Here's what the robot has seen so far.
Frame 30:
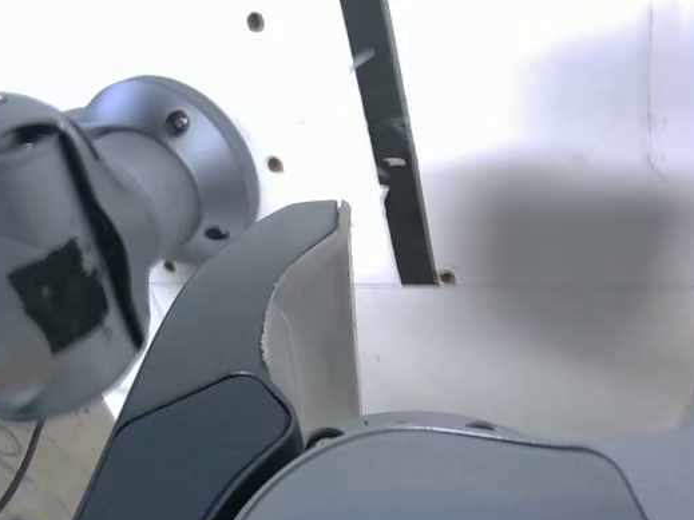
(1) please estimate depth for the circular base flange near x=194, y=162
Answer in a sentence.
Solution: Seen from the camera, the circular base flange near x=194, y=162 lies at a depth of 25.9 cm.
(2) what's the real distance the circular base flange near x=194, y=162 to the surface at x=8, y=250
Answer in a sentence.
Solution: In the real scene, the circular base flange near x=194, y=162 and the surface at x=8, y=250 are separated by 10.1 cm, point to point.
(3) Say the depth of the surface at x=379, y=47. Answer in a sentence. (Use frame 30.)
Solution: The estimated depth of the surface at x=379, y=47 from the camera is 21.8 cm.
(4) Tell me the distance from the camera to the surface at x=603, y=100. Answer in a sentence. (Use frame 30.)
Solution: The range from the camera to the surface at x=603, y=100 is 20.1 cm.
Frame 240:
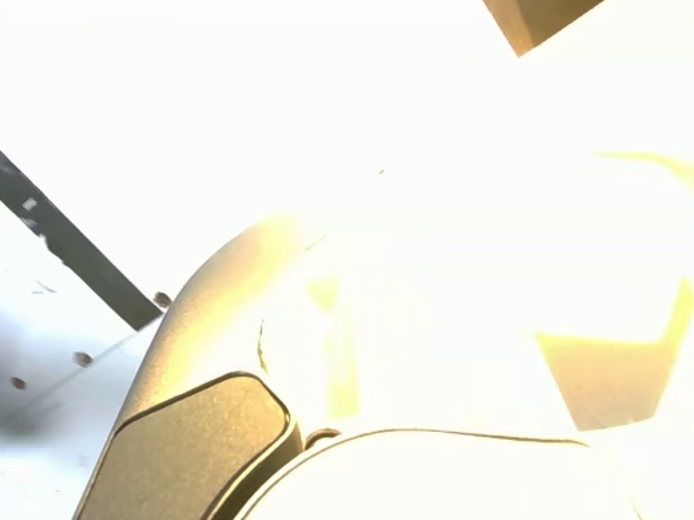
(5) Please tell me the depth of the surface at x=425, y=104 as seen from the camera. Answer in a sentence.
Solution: The distance between the lens and the surface at x=425, y=104 is 15.9 cm.
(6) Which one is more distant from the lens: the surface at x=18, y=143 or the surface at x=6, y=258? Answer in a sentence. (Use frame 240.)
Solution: Of the surface at x=18, y=143 and the surface at x=6, y=258, the one with the larger depth is the surface at x=6, y=258.
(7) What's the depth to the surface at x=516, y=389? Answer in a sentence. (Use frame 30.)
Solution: The distance from the camera to the surface at x=516, y=389 is 28.9 cm.
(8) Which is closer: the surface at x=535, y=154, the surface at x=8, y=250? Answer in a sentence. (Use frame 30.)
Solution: The surface at x=535, y=154 and the surface at x=8, y=250 differ in depth, and the closer of them is the surface at x=8, y=250.
